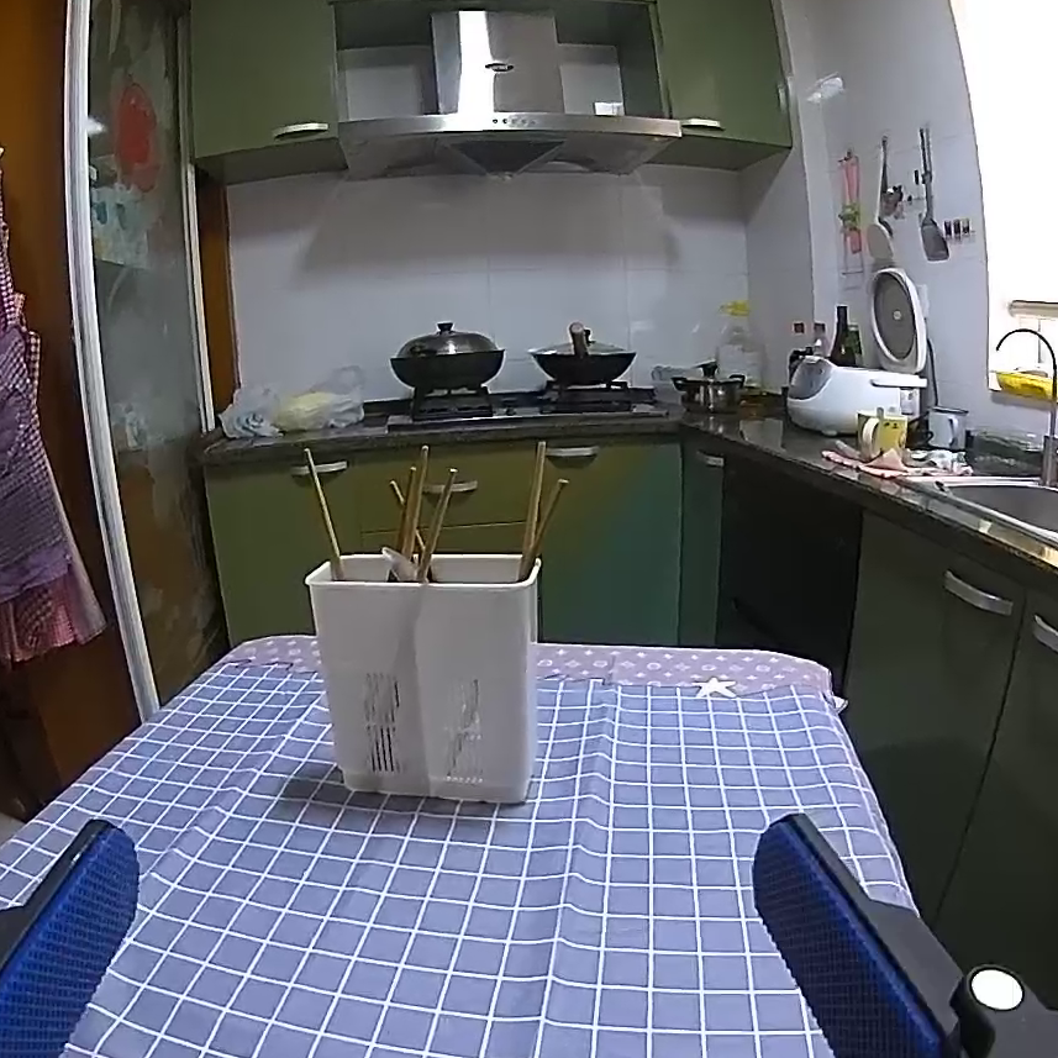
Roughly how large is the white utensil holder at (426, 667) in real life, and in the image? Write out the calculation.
Real size ≈ 13.9 cm
Edge pixels: (324, 678), (533, 678)
Apparent size = 533 − 324 = 209 px
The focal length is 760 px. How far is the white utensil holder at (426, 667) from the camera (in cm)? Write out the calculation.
Distance = focal length × real size ÷ apparent size = 760 × 13.9 ÷ 209 = 50.5 cm
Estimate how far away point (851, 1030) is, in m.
0.077
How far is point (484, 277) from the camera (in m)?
2.265
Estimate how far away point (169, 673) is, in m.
1.690
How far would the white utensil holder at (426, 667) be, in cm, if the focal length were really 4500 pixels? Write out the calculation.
Distance = focal length × real size ÷ apparent size = 4500 × 13.9 ÷ 209 = 299.3 cm
